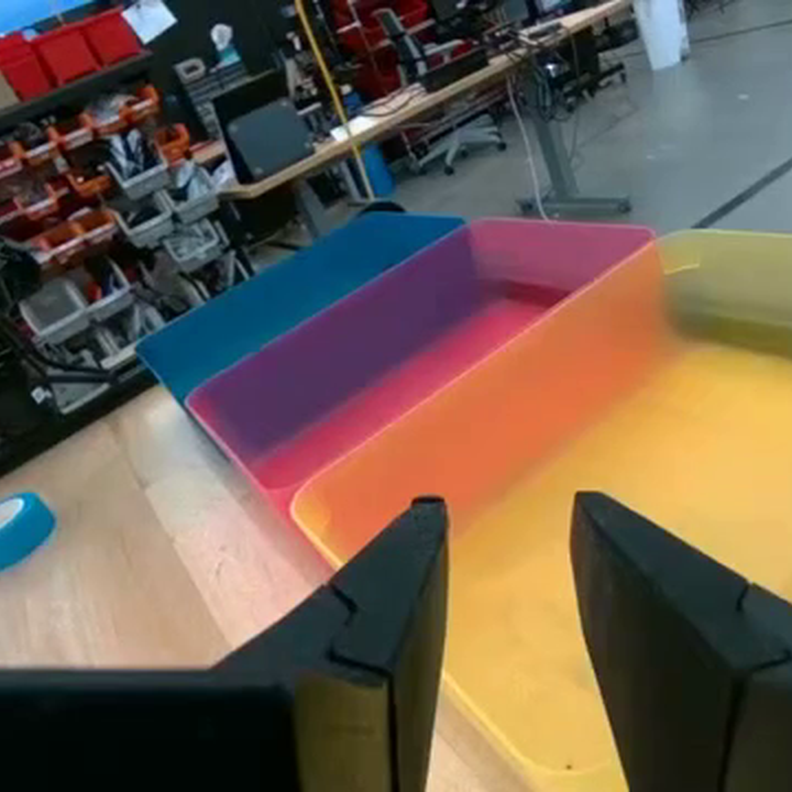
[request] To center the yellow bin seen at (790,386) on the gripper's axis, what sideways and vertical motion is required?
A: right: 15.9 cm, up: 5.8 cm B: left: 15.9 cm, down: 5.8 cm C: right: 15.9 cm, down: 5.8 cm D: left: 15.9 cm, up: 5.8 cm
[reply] C
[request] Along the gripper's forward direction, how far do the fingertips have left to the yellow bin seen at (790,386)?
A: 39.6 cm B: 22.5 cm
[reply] B
